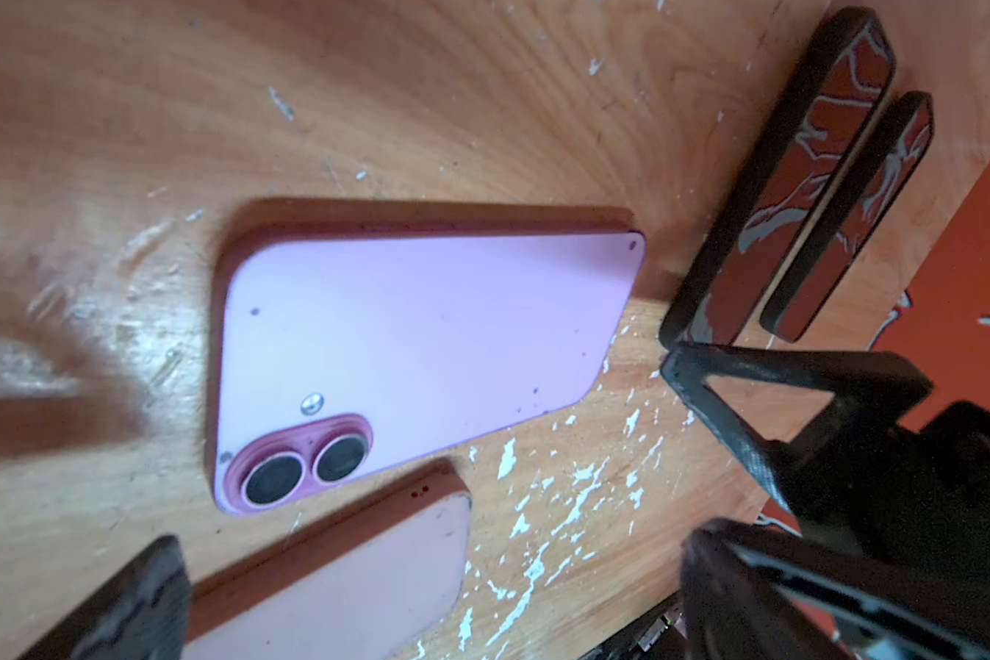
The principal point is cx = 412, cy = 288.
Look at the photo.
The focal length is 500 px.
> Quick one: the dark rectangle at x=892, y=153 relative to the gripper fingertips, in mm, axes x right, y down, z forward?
(267, -116, 188)
